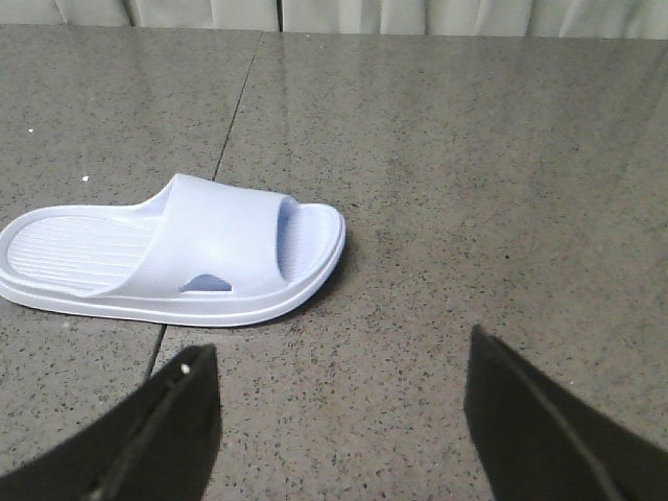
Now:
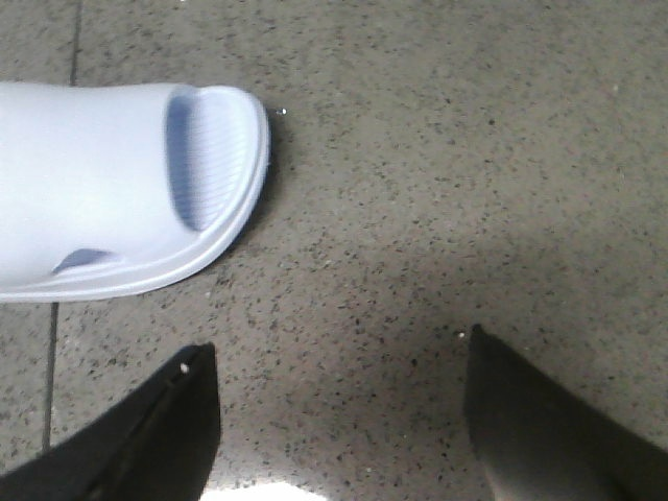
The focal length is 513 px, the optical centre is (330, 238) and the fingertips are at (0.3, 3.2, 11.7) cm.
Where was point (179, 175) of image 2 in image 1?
[279, 246]
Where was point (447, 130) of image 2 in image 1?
[473, 257]
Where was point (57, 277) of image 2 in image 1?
[182, 294]
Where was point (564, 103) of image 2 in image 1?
[561, 252]
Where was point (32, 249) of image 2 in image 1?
[174, 267]
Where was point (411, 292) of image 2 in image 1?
[445, 358]
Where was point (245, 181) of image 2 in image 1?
[325, 257]
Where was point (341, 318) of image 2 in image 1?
[387, 368]
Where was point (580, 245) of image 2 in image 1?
[582, 343]
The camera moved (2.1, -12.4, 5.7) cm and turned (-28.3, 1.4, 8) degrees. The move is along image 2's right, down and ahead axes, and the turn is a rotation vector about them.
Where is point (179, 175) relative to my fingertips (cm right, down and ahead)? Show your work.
Match in image 1: (279, 246)
Lens distortion: small
Without the rotation = (279, 246) rotated by (28.3, -1.4, -8) degrees = (241, -18)
Disparity in y = -18 - 175 = -193 px
Pixels from centre = -18 - 238 = -256 px
Depth = (focal length * move down - pixels from centre * move ahead) / disparity = (513 * (-12.4) - (-256) * 5.7) / (-193) = (-6361.2 - (-1459.2)) / (-193) = -4902 / (-193) = 25.4 cm
Right of the camera = (x - centre x) * depth / focal length = (179 - 330) * 25.4 / 513 = -7.5 cm
Down from the camera = (y - centre y) * depth / focal length = (175 - 238) * 25.4 / 513 = -3.1 cm
From the fingertips = (right, down, depth) - fingertips = (-7.5, -3.1, 25.4) - (0.3, 3.2, 11.7) = (-7.8, -6.3, 13.7) cm
Between the fingers? no
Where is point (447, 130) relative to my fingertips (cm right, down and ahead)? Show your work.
Match in image 1: (473, 257)
Lens distortion: small
Without the rotation = (473, 257) rotated by (28.3, -1.4, -8) degrees = (458, -36)
Disparity in y = -36 - 130 = -166 px
Pixels from centre = -36 - 238 = -274 px
Depth = (focal length * move down - pixels from centre * move ahead) / disparity = (513 * (-12.4) - (-274) * 5.7) / (-166) = (-6361.2 - (-1561.8)) / (-166) = -4799.4 / (-166) = 28.9 cm
Right of the camera = (x - centre x) * depth / focal length = (447 - 330) * 28.9 / 513 = 6.6 cm
Down from the camera = (y - centre y) * depth / focal length = (130 - 238) * 28.9 / 513 = -6.1 cm
From the fingertips = (right, down, depth) - fingertips = (6.6, -6.1, 28.9) - (0.3, 3.2, 11.7) = (6.3, -9.3, 17.2) cm
Between the fingers? no
